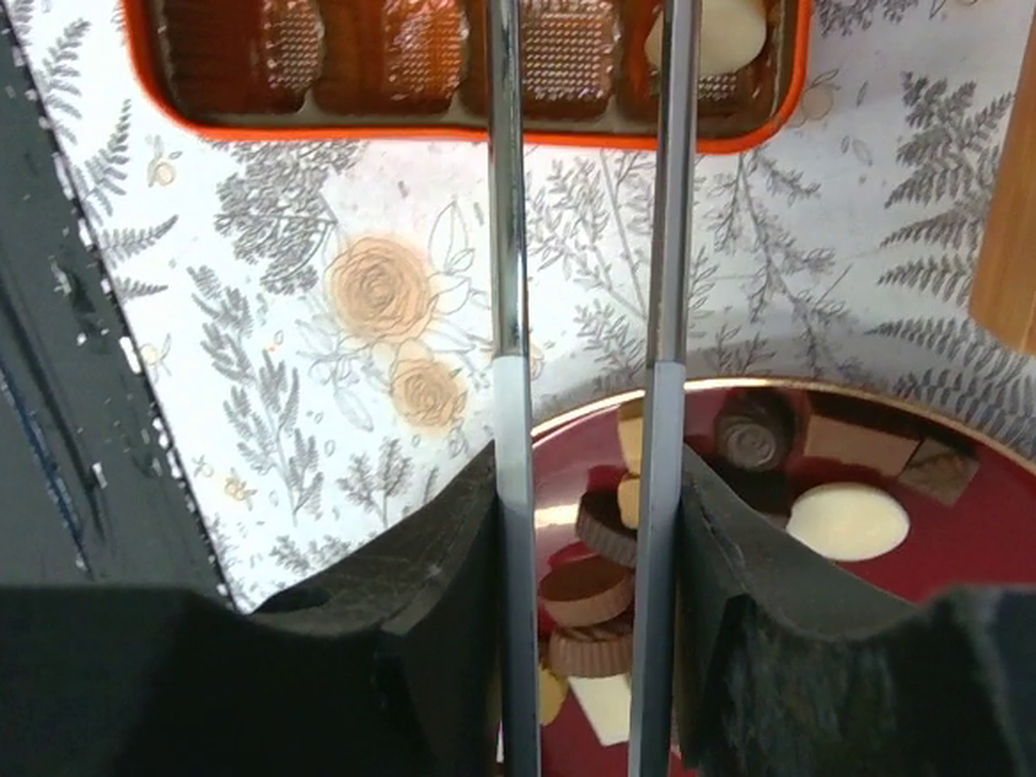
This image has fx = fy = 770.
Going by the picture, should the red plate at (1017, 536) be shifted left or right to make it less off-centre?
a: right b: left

b

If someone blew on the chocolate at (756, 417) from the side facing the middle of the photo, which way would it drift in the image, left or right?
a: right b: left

a

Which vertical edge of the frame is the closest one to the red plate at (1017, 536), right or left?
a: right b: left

a

